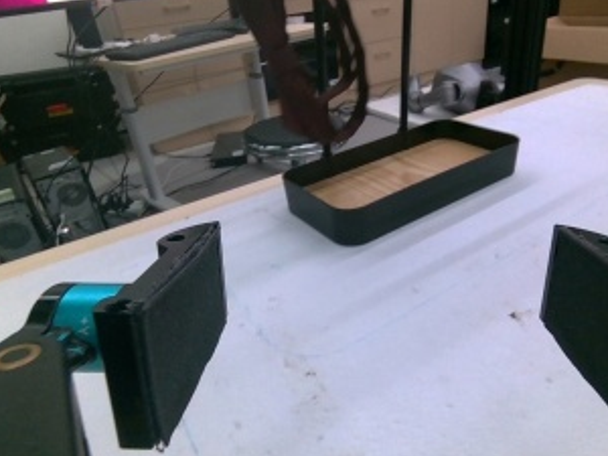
A string stretched from the spot at column 424, row 450 to the spot at column 382, row 112 would measure 2732 mm.
Compared with the spot at column 424, row 450, the spot at column 590, row 150 is farther from the lens by 229 mm.
Looking at the spot at column 375, row 254 and the spot at column 136, row 371, the one further back is the spot at column 375, row 254.
Ranking the spot at column 382, row 112 and the spot at column 47, row 106 by depth, the farther comes out as the spot at column 382, row 112.
In this image, the depth of the spot at column 27, row 234 is roughly 1272 mm.
Taking depth into account, the spot at column 27, row 234 and the spot at column 136, row 371 are 1412 mm apart.
